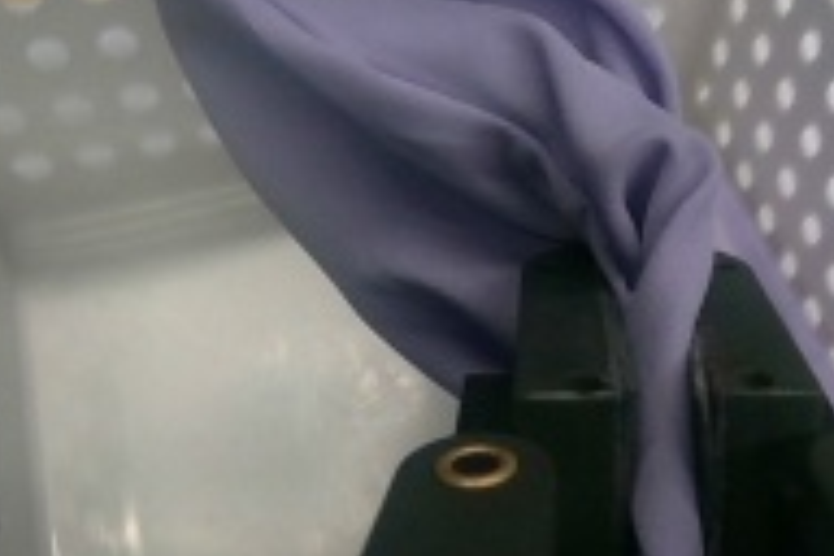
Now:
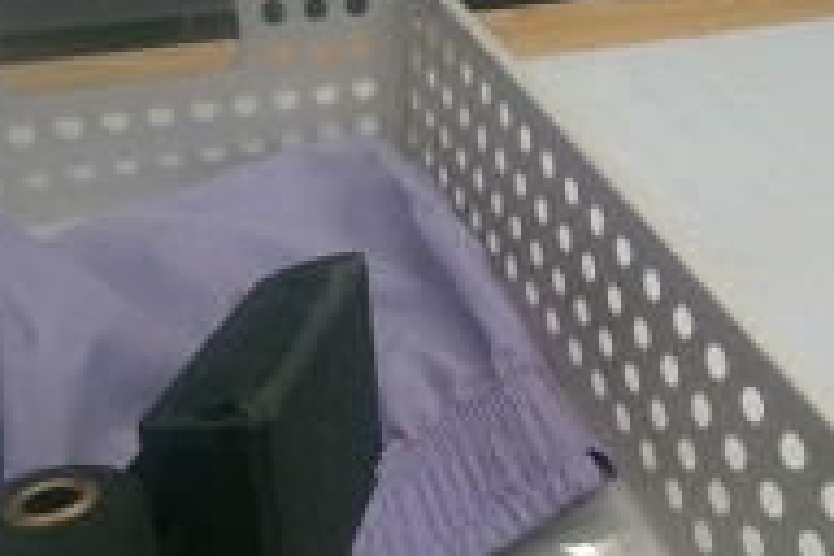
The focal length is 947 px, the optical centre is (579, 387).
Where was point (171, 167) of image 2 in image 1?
hidden
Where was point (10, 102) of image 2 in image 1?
hidden
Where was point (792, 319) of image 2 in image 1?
out of view
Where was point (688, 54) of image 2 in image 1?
out of view
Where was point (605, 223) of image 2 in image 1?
out of view
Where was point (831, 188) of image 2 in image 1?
out of view
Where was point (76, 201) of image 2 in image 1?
hidden
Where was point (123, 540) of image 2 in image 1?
on the gripper
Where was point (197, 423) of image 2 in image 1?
on the gripper
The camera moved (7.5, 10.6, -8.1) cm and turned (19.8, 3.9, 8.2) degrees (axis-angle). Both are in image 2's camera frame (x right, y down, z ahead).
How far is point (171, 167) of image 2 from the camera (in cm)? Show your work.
Same point in image 1: hidden, so can't triangulate
Estimated depth: about 34.2 cm
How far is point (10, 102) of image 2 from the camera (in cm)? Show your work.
Same point in image 1: hidden, so can't triangulate
Estimated depth: about 30.5 cm
